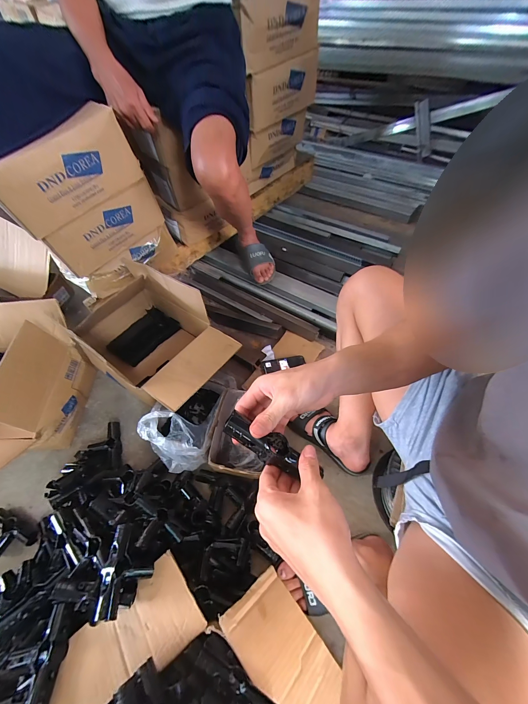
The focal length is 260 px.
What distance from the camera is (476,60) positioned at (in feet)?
5.579

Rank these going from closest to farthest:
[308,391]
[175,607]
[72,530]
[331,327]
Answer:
[308,391] < [175,607] < [72,530] < [331,327]

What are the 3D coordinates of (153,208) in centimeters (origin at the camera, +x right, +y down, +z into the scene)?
(-34.4, -43.6, 81.6)

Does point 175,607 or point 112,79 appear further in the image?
point 112,79

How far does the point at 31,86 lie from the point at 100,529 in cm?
98.2

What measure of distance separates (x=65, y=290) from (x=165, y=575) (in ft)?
3.752

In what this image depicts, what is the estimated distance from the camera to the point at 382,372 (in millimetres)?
365

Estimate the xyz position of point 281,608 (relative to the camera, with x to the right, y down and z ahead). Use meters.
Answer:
(0.029, 0.475, 0.459)

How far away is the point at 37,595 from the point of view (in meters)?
0.443

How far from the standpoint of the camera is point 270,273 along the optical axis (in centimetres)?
97.5

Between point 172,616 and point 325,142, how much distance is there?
7.524 feet

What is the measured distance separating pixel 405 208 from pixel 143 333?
54.31 inches

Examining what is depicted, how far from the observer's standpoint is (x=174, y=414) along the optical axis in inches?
24.63

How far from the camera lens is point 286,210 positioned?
1.299 meters

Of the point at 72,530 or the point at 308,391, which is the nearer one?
the point at 308,391

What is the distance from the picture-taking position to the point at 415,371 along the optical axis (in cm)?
38.6

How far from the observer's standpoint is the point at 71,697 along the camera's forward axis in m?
0.363

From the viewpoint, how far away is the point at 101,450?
2.251 feet

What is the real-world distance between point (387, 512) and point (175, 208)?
111.6 cm

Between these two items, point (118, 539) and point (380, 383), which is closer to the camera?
point (380, 383)

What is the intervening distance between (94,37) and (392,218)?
4.128ft

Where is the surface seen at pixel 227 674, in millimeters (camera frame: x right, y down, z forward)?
(-55, 482, 360)

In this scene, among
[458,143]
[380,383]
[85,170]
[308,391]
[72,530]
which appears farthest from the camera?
[458,143]
